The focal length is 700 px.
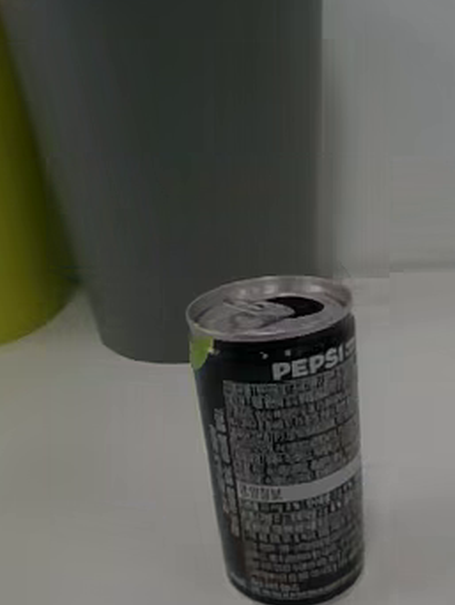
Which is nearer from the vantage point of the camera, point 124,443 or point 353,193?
point 124,443

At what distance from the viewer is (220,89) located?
0.386 m

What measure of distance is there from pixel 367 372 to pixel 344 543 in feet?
0.614

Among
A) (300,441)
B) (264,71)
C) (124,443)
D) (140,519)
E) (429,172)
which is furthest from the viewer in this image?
(429,172)

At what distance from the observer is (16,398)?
425mm

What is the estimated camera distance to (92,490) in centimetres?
31.4

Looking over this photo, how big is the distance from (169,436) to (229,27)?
0.696 ft

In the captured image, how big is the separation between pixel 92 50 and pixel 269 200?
126 millimetres

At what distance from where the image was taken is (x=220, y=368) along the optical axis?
0.661ft

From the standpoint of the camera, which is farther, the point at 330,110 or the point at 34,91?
the point at 330,110

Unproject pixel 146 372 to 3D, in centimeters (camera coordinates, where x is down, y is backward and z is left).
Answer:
(4.5, -44.0, 5.1)

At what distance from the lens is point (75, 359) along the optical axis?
475mm

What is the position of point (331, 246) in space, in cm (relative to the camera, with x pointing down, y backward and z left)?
(-4.4, -57.9, -8.5)

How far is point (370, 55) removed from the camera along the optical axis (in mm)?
522

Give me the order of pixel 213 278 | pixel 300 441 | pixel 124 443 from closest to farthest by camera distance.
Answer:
pixel 300 441 < pixel 124 443 < pixel 213 278

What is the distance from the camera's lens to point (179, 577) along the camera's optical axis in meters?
0.250

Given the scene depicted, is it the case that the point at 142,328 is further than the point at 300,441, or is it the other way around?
the point at 142,328

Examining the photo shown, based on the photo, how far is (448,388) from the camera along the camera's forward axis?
0.370 m

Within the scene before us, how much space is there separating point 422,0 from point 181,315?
27.9 centimetres

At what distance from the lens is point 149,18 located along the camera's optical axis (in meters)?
0.364

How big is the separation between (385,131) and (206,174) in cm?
19.7

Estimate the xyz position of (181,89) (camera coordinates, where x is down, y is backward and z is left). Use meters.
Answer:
(-0.111, -0.381, 0.024)

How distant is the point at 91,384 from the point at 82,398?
0.020 metres
